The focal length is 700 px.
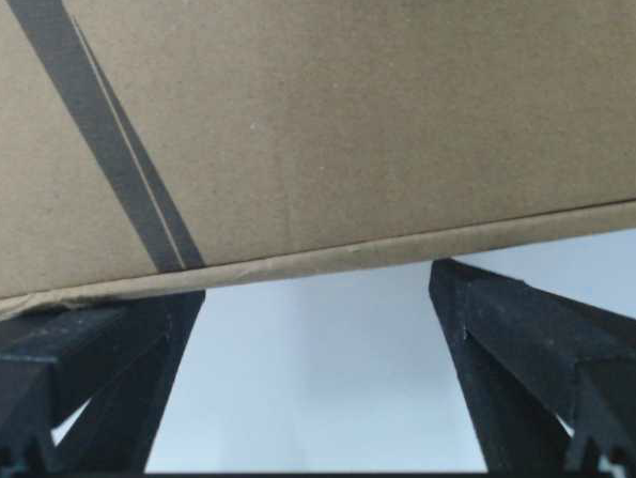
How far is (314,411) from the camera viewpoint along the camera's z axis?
0.264m

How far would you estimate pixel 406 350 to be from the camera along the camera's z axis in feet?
0.875

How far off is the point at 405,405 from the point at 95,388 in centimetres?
18.6

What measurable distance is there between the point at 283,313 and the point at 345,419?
48mm

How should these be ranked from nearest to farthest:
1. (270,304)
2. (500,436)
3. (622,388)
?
(622,388) < (500,436) < (270,304)

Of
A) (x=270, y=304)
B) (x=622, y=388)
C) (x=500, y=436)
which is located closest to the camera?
(x=622, y=388)

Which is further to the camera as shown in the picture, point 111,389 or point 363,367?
point 363,367

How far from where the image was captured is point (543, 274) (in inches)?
10.73

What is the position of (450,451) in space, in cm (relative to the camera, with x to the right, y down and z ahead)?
(5.2, 8.4, 27.3)

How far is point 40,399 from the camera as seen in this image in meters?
0.082

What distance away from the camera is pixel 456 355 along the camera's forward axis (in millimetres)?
138

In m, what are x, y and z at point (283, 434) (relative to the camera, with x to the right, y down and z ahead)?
(-0.013, 0.074, 0.263)

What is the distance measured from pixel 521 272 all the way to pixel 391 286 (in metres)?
0.052

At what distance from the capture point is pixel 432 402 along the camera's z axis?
270 mm

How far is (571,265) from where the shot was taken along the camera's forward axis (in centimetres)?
27.4

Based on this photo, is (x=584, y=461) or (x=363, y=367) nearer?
(x=584, y=461)

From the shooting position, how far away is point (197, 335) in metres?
0.254

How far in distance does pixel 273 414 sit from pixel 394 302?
0.063 metres

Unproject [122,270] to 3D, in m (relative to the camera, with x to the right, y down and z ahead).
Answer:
(-0.030, 0.005, 0.108)

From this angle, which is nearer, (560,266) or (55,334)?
(55,334)

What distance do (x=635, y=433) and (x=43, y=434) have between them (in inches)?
2.71

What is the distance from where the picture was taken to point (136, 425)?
12.0 centimetres

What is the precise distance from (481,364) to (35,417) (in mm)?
80
